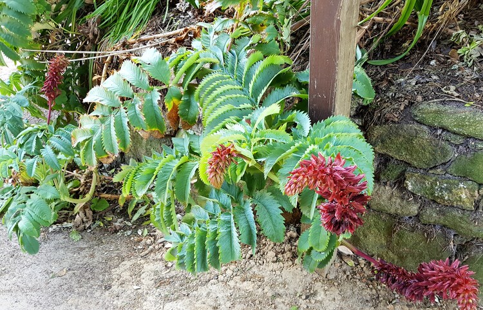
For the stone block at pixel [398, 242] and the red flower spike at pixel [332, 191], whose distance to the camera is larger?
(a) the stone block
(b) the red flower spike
(a)
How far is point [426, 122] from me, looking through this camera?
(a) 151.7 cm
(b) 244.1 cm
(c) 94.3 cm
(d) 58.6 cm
(a)
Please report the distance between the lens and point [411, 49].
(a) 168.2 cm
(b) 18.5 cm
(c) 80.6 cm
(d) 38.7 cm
(a)
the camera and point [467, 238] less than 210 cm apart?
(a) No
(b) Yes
(b)
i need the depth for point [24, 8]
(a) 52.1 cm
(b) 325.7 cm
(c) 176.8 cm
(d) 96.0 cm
(c)
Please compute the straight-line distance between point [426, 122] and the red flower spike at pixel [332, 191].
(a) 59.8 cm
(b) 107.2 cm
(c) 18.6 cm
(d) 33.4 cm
(a)
